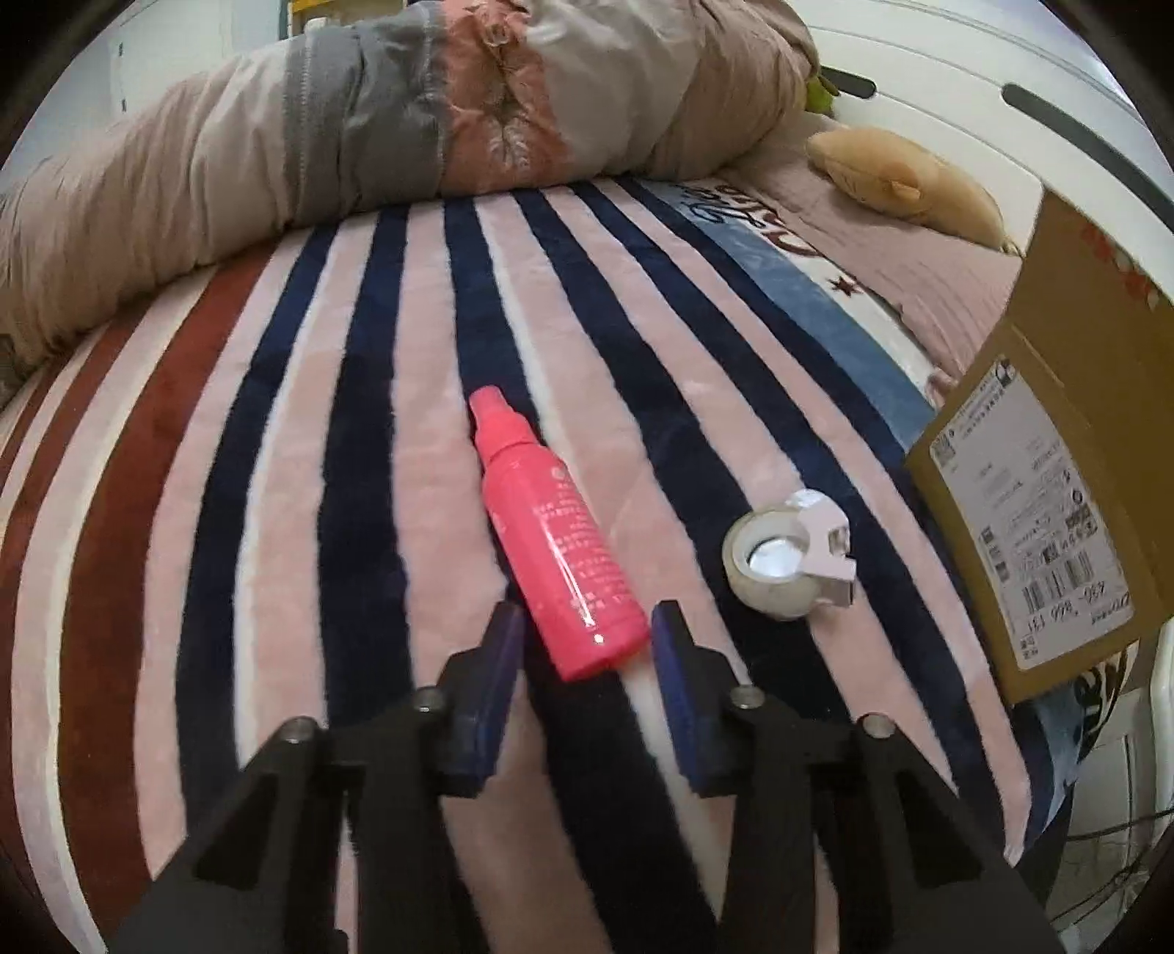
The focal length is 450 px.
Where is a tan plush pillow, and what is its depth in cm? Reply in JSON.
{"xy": [894, 177], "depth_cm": 27.1}
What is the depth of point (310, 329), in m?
0.23
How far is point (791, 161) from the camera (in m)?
0.41
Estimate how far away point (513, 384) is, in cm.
21.1
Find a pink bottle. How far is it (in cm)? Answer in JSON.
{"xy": [588, 617], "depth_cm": 12.3}
